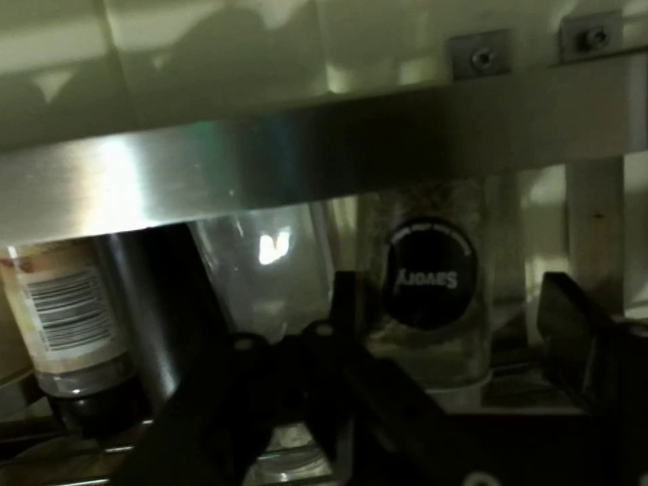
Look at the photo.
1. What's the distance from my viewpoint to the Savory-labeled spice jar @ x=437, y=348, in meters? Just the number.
0.147
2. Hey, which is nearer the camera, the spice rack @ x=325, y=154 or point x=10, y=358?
spice rack @ x=325, y=154
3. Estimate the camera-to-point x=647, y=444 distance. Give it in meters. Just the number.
0.073
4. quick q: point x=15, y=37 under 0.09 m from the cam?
No.
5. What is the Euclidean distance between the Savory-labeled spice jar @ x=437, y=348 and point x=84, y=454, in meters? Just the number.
0.173
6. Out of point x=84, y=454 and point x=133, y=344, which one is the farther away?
point x=84, y=454
